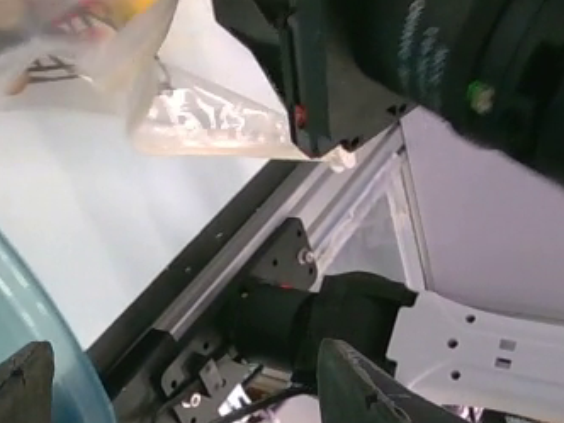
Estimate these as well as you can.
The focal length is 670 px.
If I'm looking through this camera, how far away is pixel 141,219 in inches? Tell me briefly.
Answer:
17.3 inches.
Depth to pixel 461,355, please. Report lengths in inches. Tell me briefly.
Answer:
Close to 15.6 inches.
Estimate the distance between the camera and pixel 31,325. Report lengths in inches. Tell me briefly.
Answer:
Maybe 11.3 inches.
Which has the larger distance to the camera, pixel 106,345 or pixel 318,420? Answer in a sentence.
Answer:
Pixel 318,420 is further away.
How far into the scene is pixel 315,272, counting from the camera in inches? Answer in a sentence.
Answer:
Pixel 315,272 sits about 23.8 inches away.
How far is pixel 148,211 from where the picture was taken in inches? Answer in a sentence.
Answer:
It's 17.5 inches away.
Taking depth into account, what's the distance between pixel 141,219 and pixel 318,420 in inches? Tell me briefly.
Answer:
Close to 12.2 inches.
